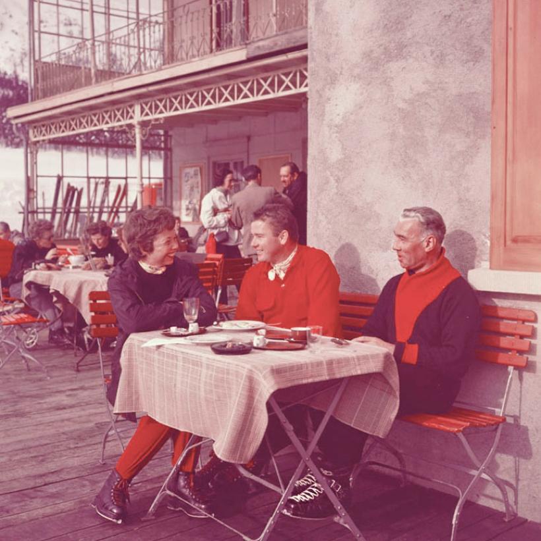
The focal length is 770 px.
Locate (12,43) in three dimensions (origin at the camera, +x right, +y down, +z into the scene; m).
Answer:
(-9.33, -8.24, 27.70)

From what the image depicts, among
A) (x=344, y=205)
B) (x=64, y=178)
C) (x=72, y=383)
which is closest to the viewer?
(x=344, y=205)

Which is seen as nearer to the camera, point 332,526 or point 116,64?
point 332,526

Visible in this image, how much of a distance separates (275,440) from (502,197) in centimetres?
164

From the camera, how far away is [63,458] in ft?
14.4

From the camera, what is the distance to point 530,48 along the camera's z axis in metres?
3.49

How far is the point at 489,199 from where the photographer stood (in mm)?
3691

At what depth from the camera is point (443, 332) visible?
3514 millimetres

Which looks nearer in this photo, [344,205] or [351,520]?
[351,520]

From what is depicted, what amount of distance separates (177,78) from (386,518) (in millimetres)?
10434

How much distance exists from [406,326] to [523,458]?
0.81 m

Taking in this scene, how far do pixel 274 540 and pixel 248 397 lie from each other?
802mm

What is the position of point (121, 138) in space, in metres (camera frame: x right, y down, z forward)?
(-4.00, -3.55, 20.56)

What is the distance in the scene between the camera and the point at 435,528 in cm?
341

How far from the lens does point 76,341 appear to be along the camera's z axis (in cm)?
764

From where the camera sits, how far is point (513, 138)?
11.7ft

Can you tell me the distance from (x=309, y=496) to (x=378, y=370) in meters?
0.77

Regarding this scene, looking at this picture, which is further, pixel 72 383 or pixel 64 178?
pixel 64 178

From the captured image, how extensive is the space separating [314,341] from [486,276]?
3.02 feet

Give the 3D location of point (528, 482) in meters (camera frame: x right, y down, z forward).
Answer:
(1.20, 0.98, 3.55)

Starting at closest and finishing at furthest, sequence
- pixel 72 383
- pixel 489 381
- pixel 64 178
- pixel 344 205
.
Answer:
pixel 489 381, pixel 344 205, pixel 72 383, pixel 64 178

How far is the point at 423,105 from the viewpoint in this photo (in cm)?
395

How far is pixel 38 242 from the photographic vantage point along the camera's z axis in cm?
808
